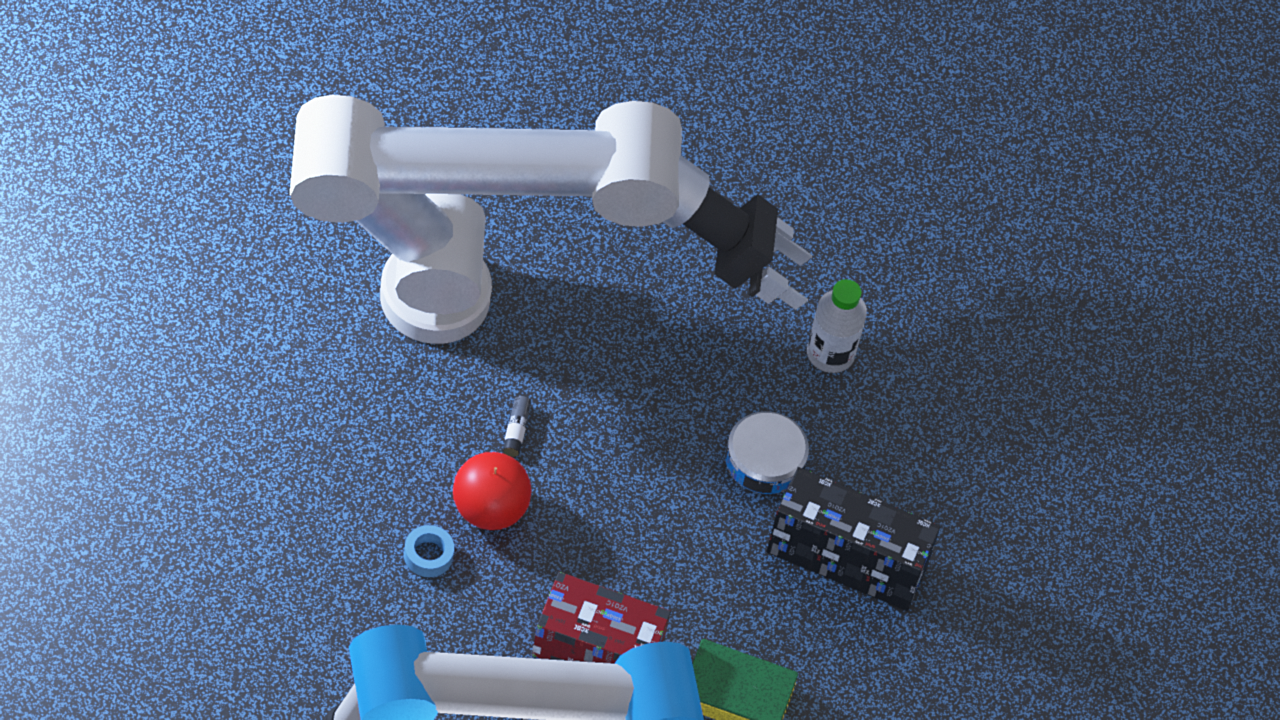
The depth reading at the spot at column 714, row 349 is 4.89 m.
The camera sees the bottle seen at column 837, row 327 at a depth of 4.82 m.
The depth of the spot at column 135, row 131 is 4.96 m.
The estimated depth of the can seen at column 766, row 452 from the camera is 4.79 m.
